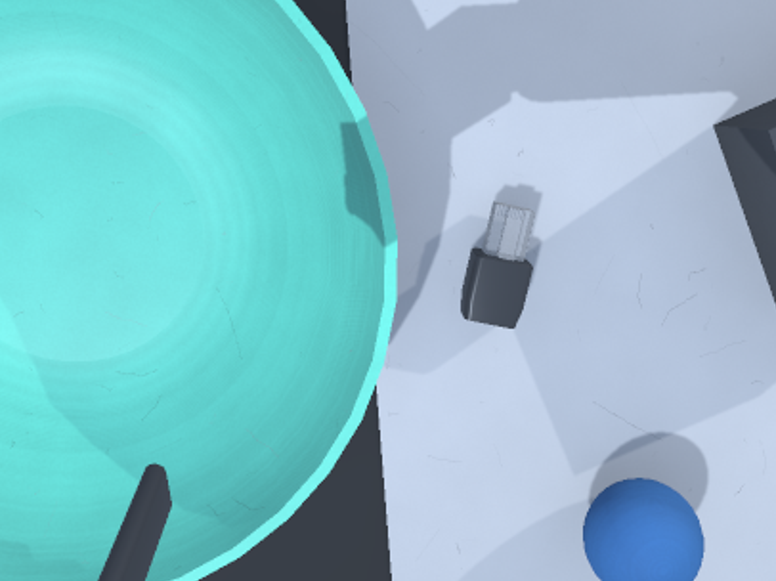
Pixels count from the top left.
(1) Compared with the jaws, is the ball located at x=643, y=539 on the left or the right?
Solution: right
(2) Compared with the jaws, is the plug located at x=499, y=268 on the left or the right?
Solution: right
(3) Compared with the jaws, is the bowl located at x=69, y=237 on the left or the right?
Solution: left
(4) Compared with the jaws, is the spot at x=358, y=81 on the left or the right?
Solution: left
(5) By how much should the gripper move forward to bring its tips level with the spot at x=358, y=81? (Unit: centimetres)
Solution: around 12.7 cm
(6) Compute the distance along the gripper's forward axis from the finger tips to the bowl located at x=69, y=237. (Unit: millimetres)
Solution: around 108 mm
